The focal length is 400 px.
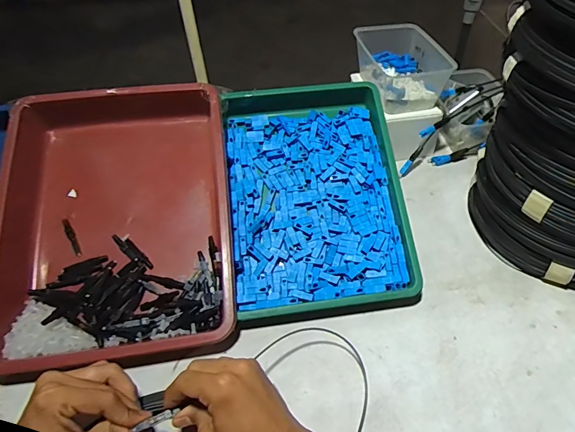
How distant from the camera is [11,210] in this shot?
49.5 cm

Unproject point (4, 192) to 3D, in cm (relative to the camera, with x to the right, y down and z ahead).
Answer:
(-33.1, -2.8, 50.1)

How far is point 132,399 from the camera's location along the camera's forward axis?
376 mm

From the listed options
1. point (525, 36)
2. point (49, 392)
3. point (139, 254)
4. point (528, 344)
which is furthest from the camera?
point (139, 254)

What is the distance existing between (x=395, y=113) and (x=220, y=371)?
47.3 centimetres

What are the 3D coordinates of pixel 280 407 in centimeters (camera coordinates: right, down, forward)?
(-0.5, 16.3, 33.8)

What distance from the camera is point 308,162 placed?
1.829ft

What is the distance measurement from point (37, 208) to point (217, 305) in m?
0.254

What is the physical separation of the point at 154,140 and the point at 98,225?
0.141m

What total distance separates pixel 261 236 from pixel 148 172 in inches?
7.34

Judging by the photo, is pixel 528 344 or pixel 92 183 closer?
pixel 528 344

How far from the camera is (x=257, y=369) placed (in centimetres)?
35.2

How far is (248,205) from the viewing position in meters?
0.537

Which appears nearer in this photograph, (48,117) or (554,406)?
(554,406)

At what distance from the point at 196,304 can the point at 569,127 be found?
0.438m

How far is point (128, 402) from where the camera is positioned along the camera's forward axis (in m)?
0.372

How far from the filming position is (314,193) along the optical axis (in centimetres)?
54.3

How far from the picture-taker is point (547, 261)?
46.2 cm

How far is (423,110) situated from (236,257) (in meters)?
0.377

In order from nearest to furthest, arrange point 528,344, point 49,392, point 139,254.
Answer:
point 49,392, point 528,344, point 139,254

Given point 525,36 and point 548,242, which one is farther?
point 548,242

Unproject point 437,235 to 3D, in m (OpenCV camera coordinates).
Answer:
(0.215, 0.028, 0.552)

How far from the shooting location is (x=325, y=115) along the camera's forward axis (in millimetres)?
586
